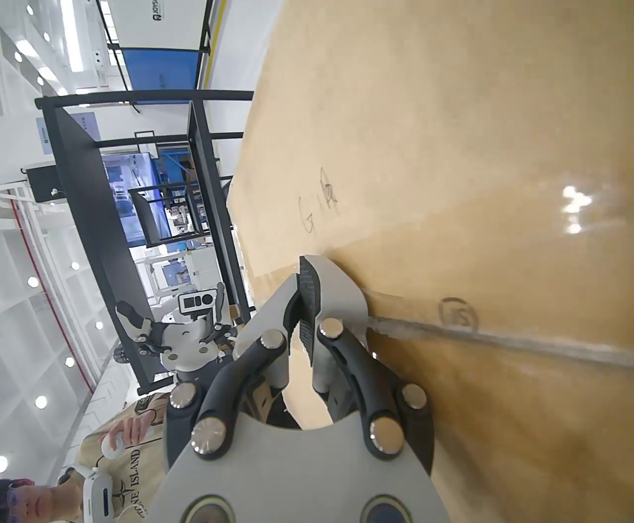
Q: What's the depth of the spot at 399,241 in this frame, in centimetres? Round it. Answer in JSON.
A: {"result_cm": 8}
Q: Which is nearer to the camera, would you say: the spot at 237,295 or the spot at 251,375? Answer in JSON.
A: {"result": "spot at 251,375"}
Q: How far is the spot at 117,269 from where the picture was taken, in centimetres? Round it. Answer in JSON.
A: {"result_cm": 70}
Q: From where this photo was taken, how far away is the spot at 340,307, in centimetres? Round it. Answer in JSON.
A: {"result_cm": 9}
Q: How far are the spot at 234,420 and the spot at 237,295 from each other, in centimetres? Round it. Answer in JSON.
A: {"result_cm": 73}
Q: Compute the depth of the spot at 234,420 in camera coordinates. (Unit: centimetres) Round it. Answer in JSON.
A: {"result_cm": 6}
Q: How far from the camera would you say the spot at 423,290 is, in centimetres? Round it. Answer in JSON.
A: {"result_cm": 7}
Q: Now find how far the spot at 117,269 is from the spot at 340,307. (Unit: centimetres) Round it. Answer in JSON.
A: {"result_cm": 83}
